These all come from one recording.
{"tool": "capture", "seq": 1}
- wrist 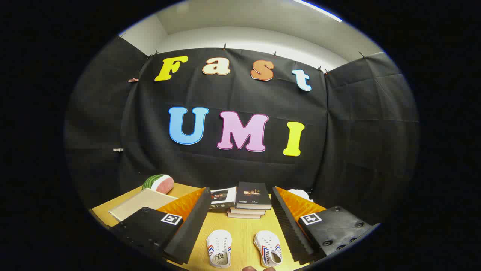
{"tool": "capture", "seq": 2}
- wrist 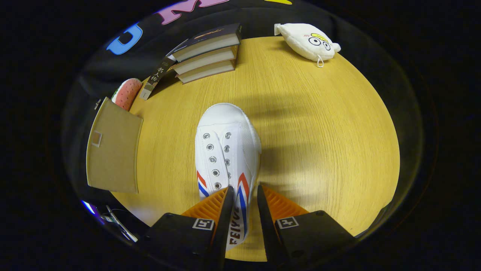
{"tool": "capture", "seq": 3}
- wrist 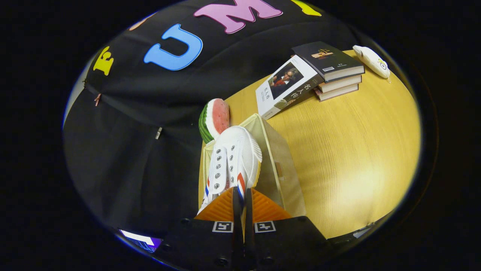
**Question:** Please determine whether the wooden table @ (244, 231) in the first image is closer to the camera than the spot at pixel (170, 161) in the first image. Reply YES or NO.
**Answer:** YES

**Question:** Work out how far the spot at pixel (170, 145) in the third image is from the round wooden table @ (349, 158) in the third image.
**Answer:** About 114.8 cm apart.

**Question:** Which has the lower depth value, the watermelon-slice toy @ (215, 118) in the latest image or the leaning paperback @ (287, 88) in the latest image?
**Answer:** The leaning paperback is nearer the lens.

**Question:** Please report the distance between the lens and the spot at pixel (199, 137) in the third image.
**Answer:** Roughly 108.5 cm from the viewpoint.

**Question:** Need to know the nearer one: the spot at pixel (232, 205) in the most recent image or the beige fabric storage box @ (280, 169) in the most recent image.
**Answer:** The spot at pixel (232, 205) in the most recent image, I think.

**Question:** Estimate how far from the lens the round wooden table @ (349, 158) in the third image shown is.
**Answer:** I'd estimate 23.3 cm.

